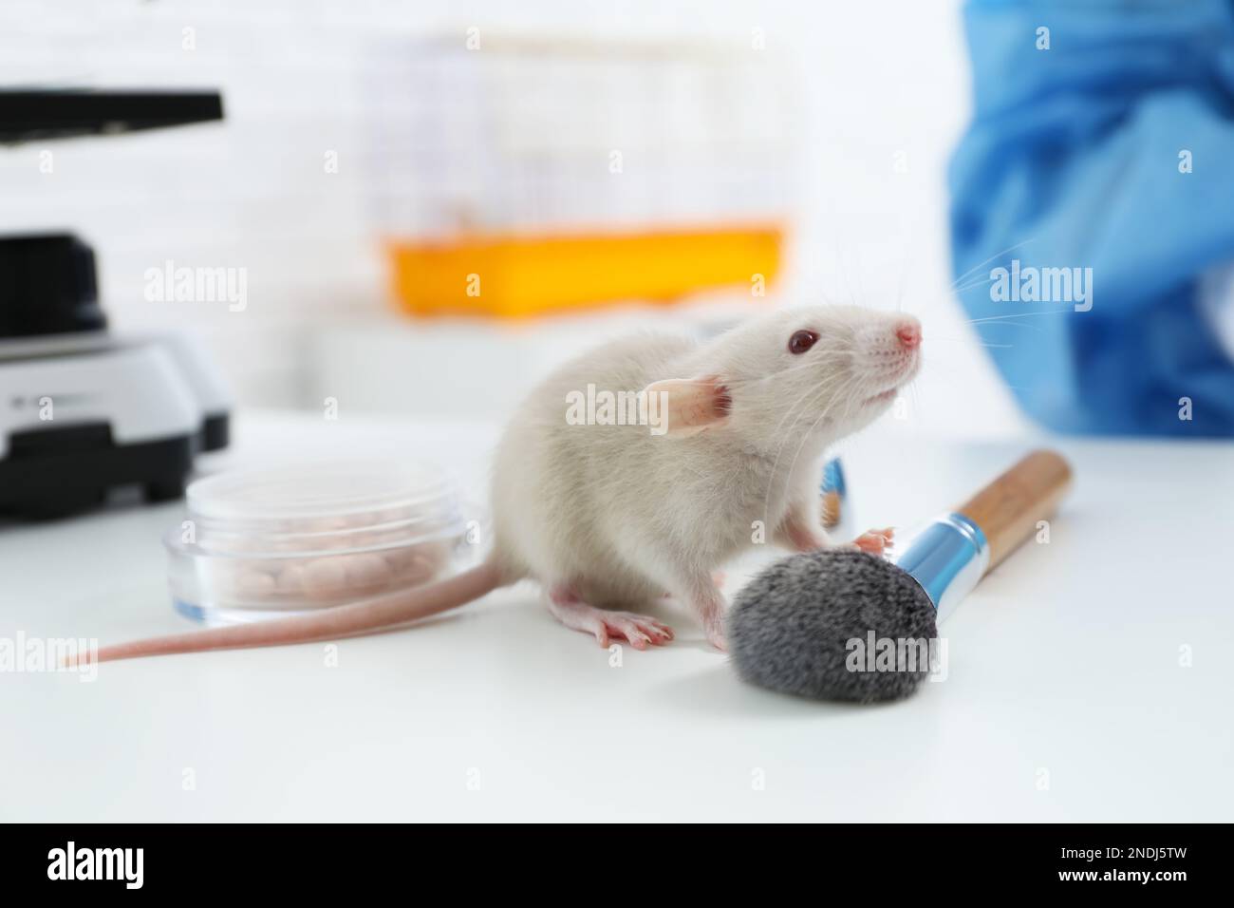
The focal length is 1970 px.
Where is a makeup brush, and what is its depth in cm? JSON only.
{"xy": [883, 596], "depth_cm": 38.3}
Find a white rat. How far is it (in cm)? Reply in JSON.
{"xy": [653, 480], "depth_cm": 43.5}
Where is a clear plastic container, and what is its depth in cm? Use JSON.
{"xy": [312, 537], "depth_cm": 45.1}
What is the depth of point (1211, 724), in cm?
37.1
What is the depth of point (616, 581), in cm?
45.6
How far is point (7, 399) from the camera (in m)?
0.555
